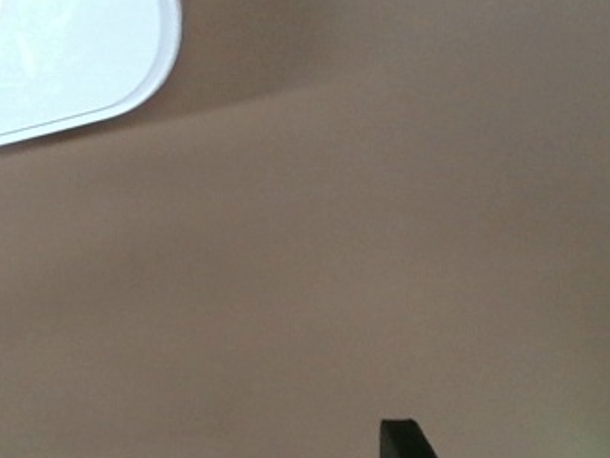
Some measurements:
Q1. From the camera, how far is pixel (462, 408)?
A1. It's 66.3 cm away.

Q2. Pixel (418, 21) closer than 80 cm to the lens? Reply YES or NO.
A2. YES

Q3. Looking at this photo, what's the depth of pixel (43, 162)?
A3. It's roughly 60.6 cm from the lens.

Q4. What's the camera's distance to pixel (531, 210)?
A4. Depth: 60.1 cm.

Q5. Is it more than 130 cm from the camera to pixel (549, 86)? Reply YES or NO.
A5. NO

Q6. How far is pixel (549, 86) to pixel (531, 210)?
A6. Best guess: 10.0 cm.

